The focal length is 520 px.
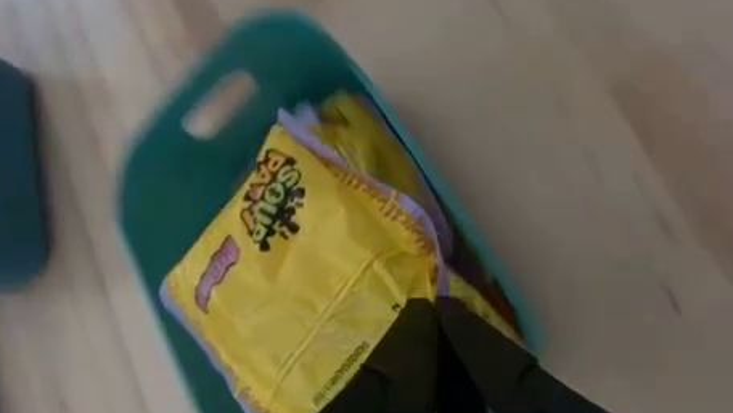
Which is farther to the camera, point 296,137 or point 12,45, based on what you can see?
point 12,45

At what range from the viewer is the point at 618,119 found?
16.8 cm

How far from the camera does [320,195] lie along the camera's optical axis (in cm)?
12.4

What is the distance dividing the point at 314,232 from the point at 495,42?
0.110 m

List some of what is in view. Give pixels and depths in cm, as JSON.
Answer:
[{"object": "yellow candy packet", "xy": [312, 290], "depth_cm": 12.0}]

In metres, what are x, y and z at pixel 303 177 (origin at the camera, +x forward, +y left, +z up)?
(0.128, 0.015, 0.007)

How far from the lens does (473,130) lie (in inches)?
7.52

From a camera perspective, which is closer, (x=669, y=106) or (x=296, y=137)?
(x=296, y=137)

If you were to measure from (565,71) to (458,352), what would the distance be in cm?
13.1

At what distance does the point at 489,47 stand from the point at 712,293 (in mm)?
109

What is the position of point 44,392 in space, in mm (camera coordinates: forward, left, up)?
(303, 190, -110)

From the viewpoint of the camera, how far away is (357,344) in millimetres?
114

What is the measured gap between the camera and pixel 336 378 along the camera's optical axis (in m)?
0.115

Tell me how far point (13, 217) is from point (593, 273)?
29.7 centimetres

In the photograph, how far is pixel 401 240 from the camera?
0.116 m

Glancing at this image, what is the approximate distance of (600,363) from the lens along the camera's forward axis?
163 millimetres

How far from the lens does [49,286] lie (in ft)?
1.013

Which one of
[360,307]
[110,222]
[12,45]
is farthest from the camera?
[12,45]
